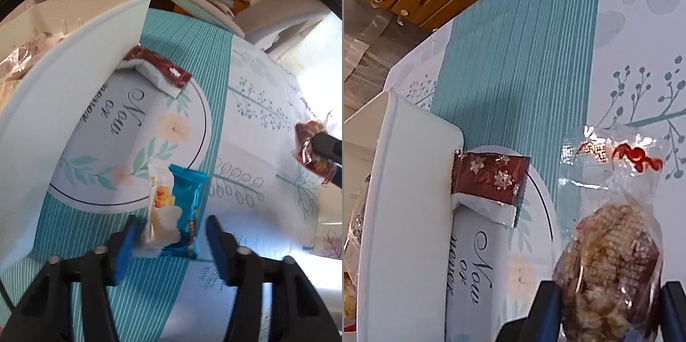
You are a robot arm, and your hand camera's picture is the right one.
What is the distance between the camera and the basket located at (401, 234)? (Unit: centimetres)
That's 27.7 centimetres.
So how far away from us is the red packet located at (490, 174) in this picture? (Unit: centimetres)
It's 28.2 centimetres away.
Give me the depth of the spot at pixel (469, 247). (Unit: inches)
Approximately 11.7 inches.
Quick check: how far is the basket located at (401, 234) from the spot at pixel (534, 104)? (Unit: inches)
I'd say 5.7 inches.
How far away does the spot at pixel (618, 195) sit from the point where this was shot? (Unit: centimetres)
Roughly 11.4 centimetres.
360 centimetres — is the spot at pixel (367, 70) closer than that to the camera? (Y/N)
Y
